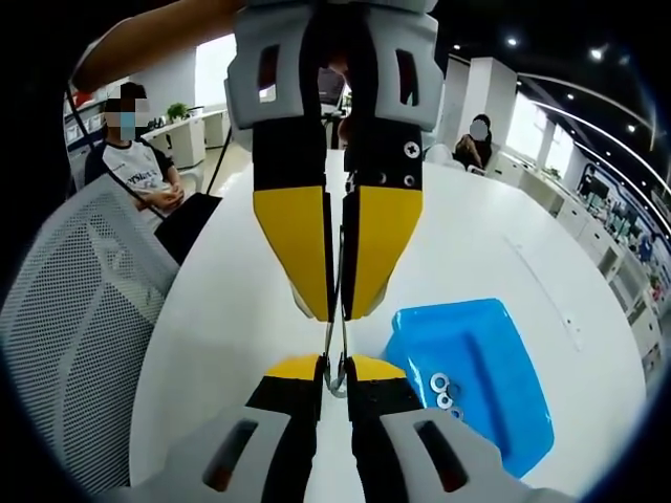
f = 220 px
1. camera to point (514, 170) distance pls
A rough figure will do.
2185 mm
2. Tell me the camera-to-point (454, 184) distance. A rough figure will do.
566 mm
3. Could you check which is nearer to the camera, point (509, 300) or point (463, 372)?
point (463, 372)
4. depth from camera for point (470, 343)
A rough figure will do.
190 mm
